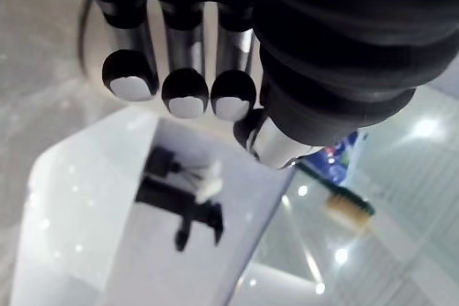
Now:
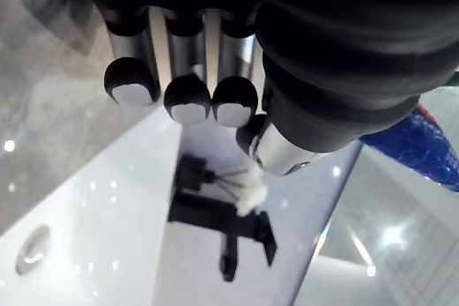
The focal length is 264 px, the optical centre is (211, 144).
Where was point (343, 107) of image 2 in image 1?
on the gripper
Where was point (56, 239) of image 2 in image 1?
[35, 201]
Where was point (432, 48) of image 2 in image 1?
on the gripper
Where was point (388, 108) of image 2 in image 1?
on the gripper
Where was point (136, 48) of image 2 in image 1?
on the gripper
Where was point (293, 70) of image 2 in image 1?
on the gripper
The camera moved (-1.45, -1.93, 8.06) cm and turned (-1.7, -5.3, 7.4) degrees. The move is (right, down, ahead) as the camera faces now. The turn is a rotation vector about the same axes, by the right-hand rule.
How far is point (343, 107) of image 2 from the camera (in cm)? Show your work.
In image 1: it moves with the camera, so can't triangulate
Depth: about 6.2 cm
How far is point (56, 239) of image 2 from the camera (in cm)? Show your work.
In image 1: (35, 201)
Lens distortion: small
Without the rotation = (35, 201) rotated by (1.7, 5.3, -7.4) degrees = (77, 209)
Disparity in y = 209 - 239 = -30 px
Pixels from centre = 209 - 144 = 65 px
Depth = (focal length * move down - pixels from centre * move ahead) / disparity = (264 * (-1.93) - 65 * 8.06) / (-30) = (-509.52 - 523.9) / (-30) = -1033.42 / (-30) = 34.4 cm
